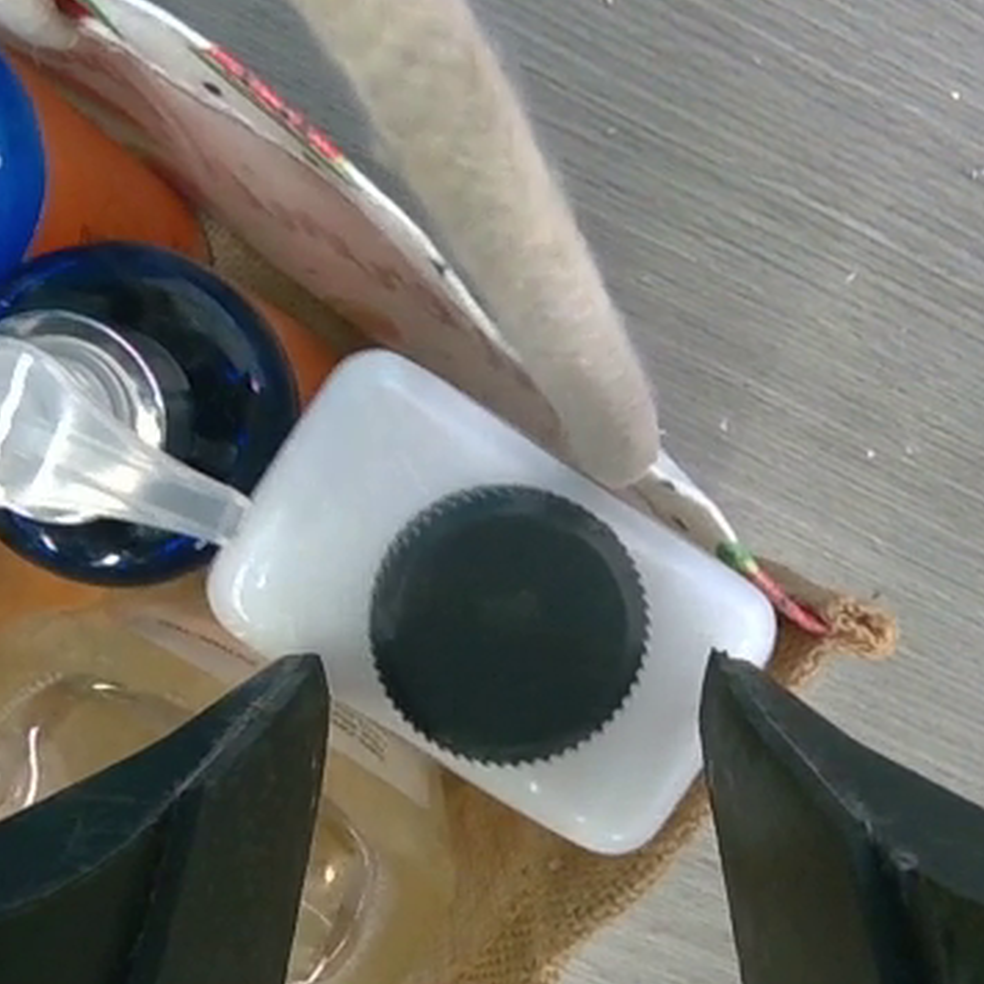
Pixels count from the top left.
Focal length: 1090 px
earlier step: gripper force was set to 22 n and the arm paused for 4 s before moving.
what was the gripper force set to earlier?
it was set to 22 n.

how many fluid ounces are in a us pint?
there are 16 us fluid ounces in a us pint.

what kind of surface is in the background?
a grey, wood-grain looking surface

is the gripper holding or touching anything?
its jaws are on either side of a white bottle, though it's hard to tell if they're gripping it yet.

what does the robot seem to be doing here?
picking or placing a bottle at a bag

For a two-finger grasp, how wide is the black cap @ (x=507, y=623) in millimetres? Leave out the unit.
35

